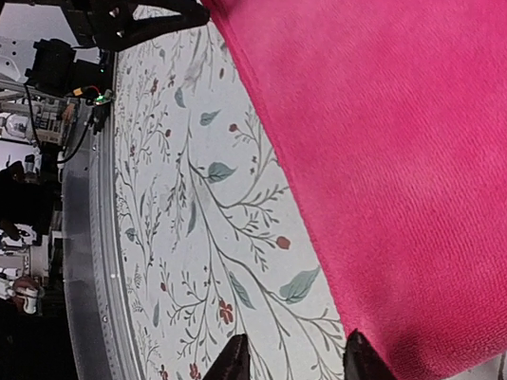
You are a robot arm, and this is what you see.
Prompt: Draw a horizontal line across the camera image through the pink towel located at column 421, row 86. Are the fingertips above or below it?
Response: Below.

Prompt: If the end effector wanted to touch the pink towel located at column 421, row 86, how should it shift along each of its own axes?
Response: Right: 1.7 inches, up: 2.9 inches, forward: 1.8 inches.

